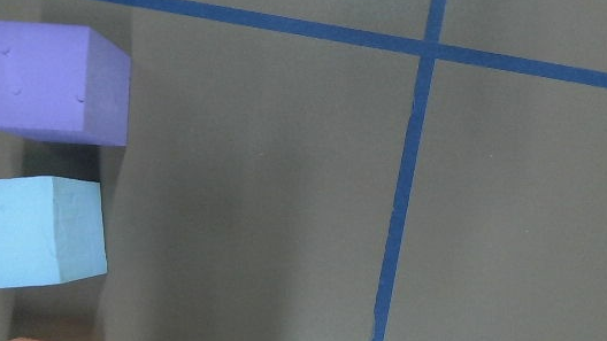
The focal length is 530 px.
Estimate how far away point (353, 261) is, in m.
0.357
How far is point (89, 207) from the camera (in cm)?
33.8
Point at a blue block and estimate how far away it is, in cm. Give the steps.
Position in the image: (35, 229)
Edge pixels: (30, 177), (37, 285)
Span in the image = sqrt((37 - 30)^2 + (285 - 177)^2) = 108 px
True span ≈ 6.0 cm
Distance = focal length * true span / span in the image = 530 * 6.0 / 108 = 29.4 cm
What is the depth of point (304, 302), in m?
0.357
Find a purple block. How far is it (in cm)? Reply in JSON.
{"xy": [53, 79], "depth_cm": 29.8}
